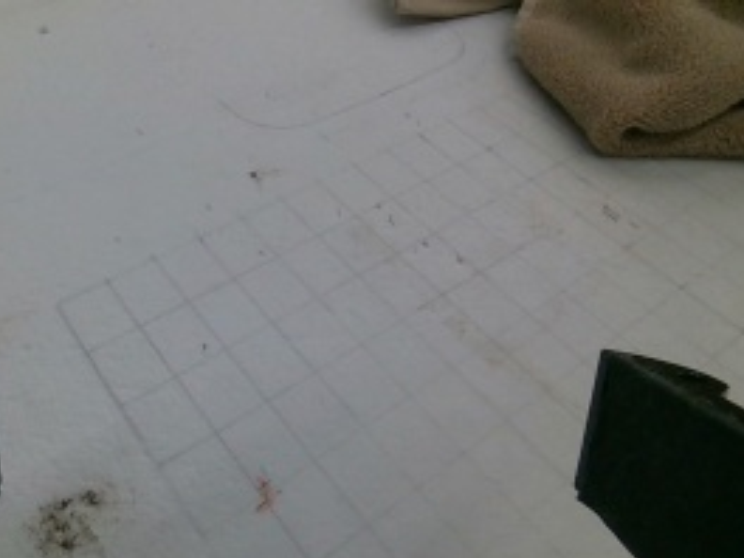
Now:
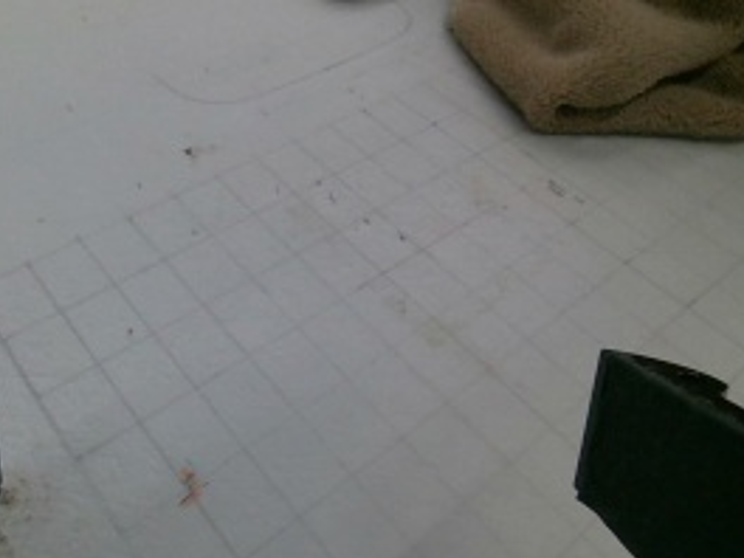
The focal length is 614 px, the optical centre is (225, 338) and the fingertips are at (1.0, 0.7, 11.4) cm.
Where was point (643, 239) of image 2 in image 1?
[699, 264]
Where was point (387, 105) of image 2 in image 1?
[443, 130]
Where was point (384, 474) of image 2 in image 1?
[447, 487]
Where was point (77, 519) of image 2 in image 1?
[161, 522]
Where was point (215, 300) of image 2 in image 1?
[283, 318]
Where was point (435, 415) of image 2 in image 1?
[494, 432]
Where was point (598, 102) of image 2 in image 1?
[669, 127]
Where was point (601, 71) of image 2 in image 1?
[677, 97]
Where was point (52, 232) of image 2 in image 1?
[128, 251]
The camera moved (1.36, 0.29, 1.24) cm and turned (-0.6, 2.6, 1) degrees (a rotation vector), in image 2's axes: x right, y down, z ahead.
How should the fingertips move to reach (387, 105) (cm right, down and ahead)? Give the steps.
In image 1: (443, 130)
Lens distortion: small
Corrected for the turn = (443, 130) rotated by (0.6, -2.6, -1) degrees = (409, 122)
Shift in x = 409 - 387 = 22 px
Pixels from centre = 409 - 225 = 184 px
Depth = (focal length * move right - pixels from centre * move ahead) / shift = (614 * 1.36 - 184 * 1.24) / 22 = (835.04 - 228.16) / 22 = 606.88 / 22 = 27.6 cm
Right of the camera = (x - centre x) * depth / focal length = (387 - 225) * 27.6 / 614 = 7.3 cm
Down from the camera = (y - centre y) * depth / focal length = (105 - 338) * 27.6 / 614 = -10.5 cm
Offset = (right, down, depth) - fingertips = (7.3, -10.5, 27.6) - (1.0, 0.7, 11.4) = (6.3, -11.2, 16.2) cm
Between the fingers? no
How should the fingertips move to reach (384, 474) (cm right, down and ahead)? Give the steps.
In image 1: (447, 487)
Lens distortion: small
Corrected for the turn = (447, 487) rotated by (0.6, -2.6, -1) degrees = (418, 474)
Shift in x = 418 - 384 = 34 px
Pixels from centre = 418 - 225 = 193 px
Depth = (focal length * move right - pixels from centre * move ahead) / shift = (614 * 1.36 - 193 * 1.24) / 34 = (835.04 - 239.32) / 34 = 595.72 / 34 = 17.5 cm
Right of the camera = (x - centre x) * depth / focal length = (384 - 225) * 17.5 / 614 = 4.5 cm
Down from the camera = (y - centre y) * depth / focal length = (474 - 338) * 17.5 / 614 = 3.9 cm
Offset = (right, down, depth) - fingertips = (4.5, 3.9, 17.5) - (1.0, 0.7, 11.4) = (3.5, 3.2, 6.1) cm
Between the fingers? no
